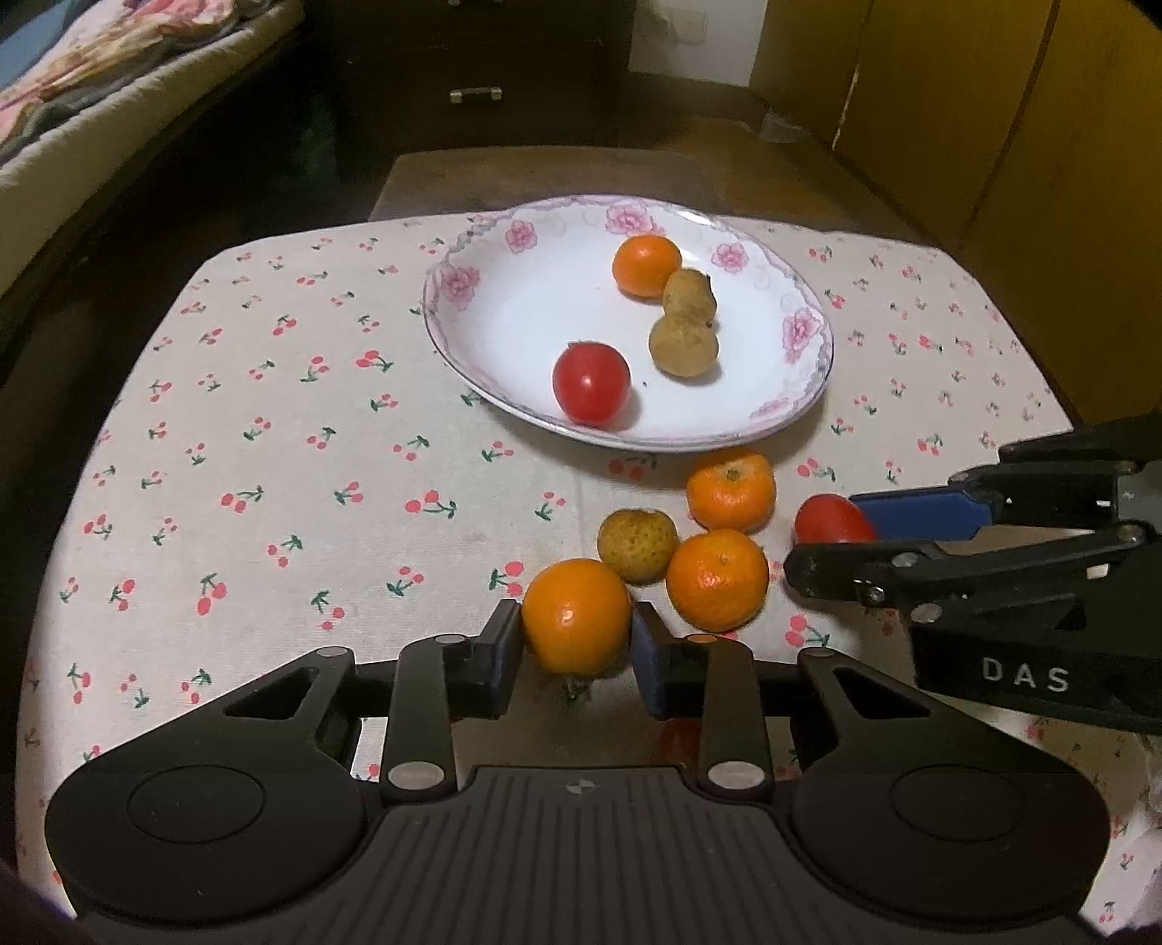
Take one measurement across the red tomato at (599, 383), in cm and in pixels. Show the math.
Real size ≈ 2.9 cm
Endpoints: (553, 383), (629, 383)
Size in pixels = 629 - 553 = 76 px
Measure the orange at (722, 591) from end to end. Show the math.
Real size ≈ 3.2 cm
Endpoints: (702, 534), (735, 627)
Size in pixels = sqrt((735 - 702)^2 + (627 - 534)^2) = 99 px
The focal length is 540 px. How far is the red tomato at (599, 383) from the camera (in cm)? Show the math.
Depth = focal length * real size / size in pixels = 540 * 2.9 / 76 = 20.6 cm
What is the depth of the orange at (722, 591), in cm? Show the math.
Depth = focal length * real size / size in pixels = 540 * 3.2 / 99 = 17.5 cm
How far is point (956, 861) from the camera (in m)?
0.038
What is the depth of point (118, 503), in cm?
17.8
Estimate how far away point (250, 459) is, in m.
0.200
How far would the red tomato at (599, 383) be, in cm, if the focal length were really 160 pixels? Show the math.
Depth = focal length * real size / size in pixels = 160 * 2.9 / 76 = 6.1 cm
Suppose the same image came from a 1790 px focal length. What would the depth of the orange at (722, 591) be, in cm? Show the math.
Depth = focal length * real size / size in pixels = 1790 * 3.2 / 99 = 57.9 cm
